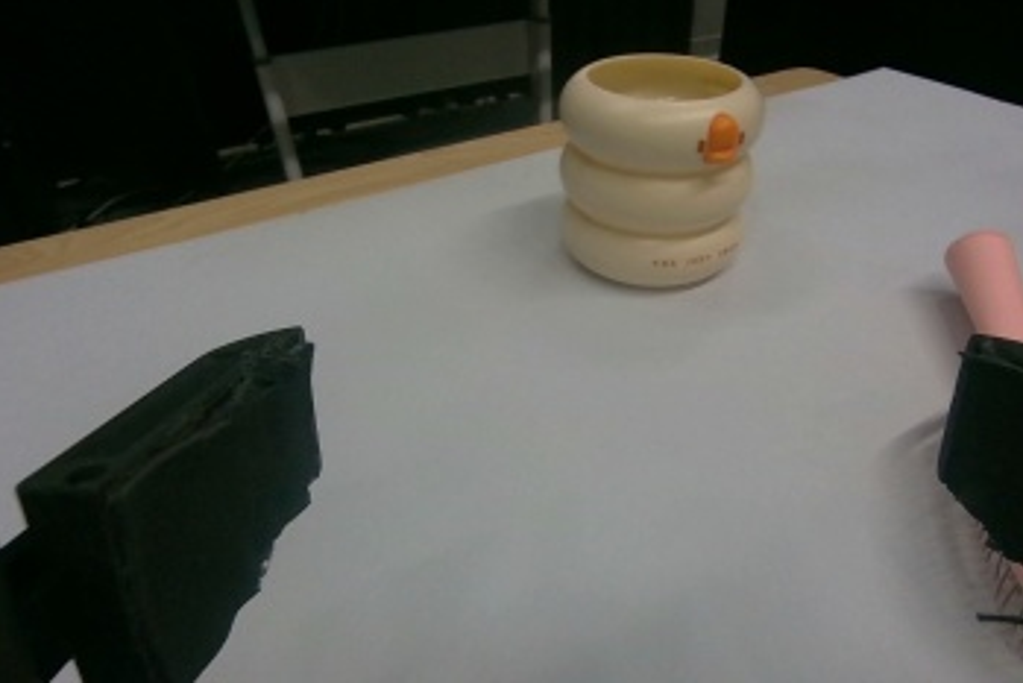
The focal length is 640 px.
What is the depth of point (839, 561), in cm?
21.4
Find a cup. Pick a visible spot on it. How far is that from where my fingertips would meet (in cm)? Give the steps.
Where the fingertips would meet: pixel (626, 368), depth: about 11.2 cm
Cup: pixel (658, 162), depth: about 29.1 cm
Forward = object depth - fingertip depth = 29.1 - 11.2 = 17.9 cm
Right of the fingertips: about 3.2 cm
Down from the fingertips: about -8.4 cm
Total distance = sqrt(forward^2 + right^2 + down^2) = sqrt(17.9^2 + 3.2^2 + (-8.4)^2) = 20.0 cm
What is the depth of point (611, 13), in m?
1.984
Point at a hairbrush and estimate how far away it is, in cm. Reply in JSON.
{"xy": [992, 291], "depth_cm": 28.9}
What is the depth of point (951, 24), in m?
0.997
